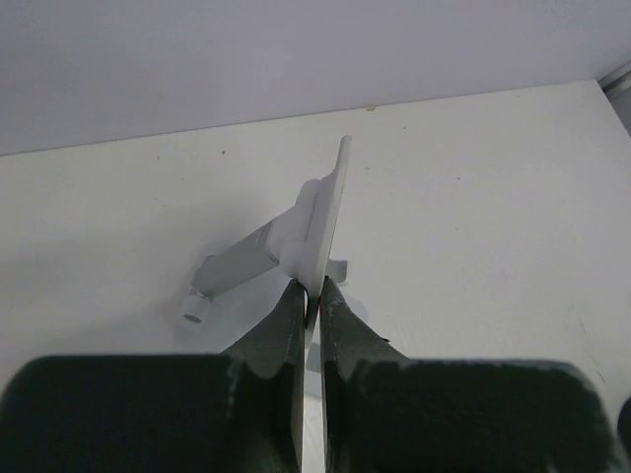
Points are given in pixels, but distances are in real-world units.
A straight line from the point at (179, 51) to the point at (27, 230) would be 121 mm long.
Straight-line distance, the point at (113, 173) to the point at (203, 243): 65 mm.
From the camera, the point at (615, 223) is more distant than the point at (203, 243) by 192 mm.
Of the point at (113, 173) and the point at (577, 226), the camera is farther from the point at (577, 226).
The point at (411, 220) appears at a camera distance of 306 mm.
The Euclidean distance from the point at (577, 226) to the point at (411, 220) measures 212 mm.
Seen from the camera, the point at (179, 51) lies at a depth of 182 mm.
